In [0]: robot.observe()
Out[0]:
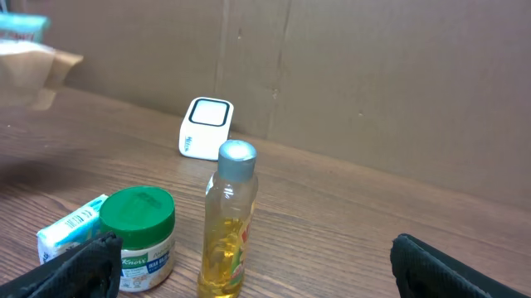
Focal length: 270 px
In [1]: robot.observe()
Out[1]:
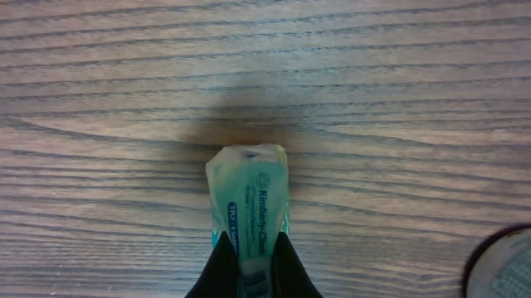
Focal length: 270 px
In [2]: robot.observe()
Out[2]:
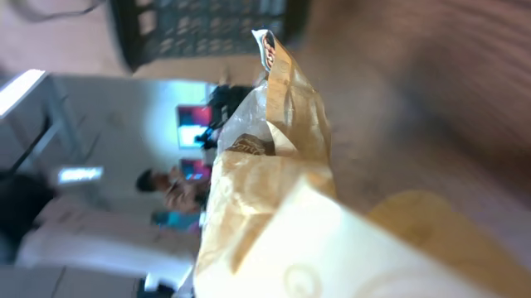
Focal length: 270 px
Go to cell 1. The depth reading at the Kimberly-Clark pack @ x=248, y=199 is 8.3 centimetres.
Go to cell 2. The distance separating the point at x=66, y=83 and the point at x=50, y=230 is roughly 397.0 centimetres.
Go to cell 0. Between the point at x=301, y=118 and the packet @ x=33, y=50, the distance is 47.5 centimetres.
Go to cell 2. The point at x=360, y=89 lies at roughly 26.4 centimetres from the camera.
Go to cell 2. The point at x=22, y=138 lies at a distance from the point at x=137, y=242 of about 410.6 centimetres.
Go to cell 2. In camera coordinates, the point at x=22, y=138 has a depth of 329.6 centimetres.
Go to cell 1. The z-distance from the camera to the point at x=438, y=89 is 12.5 centimetres.
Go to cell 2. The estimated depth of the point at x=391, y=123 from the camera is 21.8 centimetres.
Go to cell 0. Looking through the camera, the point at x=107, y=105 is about 69.5 centimetres away.
